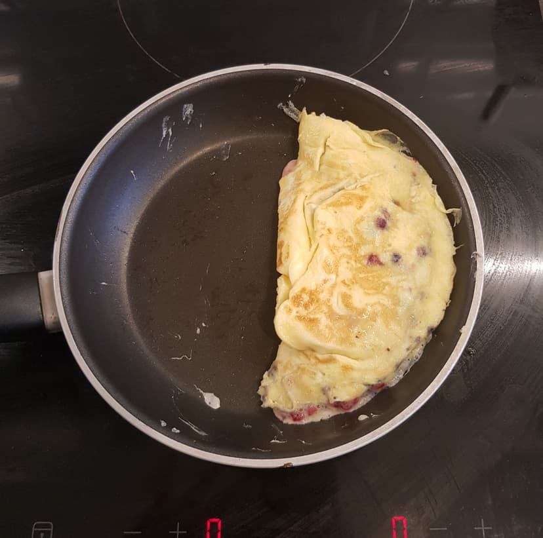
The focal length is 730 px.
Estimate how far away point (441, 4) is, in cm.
60.2
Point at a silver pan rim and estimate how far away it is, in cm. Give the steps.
Position in the image: (341, 447)
Edges: (56, 296), (482, 273)
Span in the image = sqrt((482 - 56)^2 + (296 - 273)^2) = 427 px
Physical span ≈ 26.5 cm
Depth = focal length * physical span / span in the image = 730 * 26.5 / 427 = 45.3 cm
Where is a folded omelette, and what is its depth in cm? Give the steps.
Position in the image: (353, 270)
Edges: (332, 414), (374, 131)
Span in the image = sqrt((374 - 332)^2 + (414 - 131)^2) = 286 px
Physical span ≈ 19.2 cm
Depth = focal length * physical span / span in the image = 730 * 19.2 / 286 = 49.0 cm
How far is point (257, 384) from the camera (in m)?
0.498
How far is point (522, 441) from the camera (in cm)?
48.5
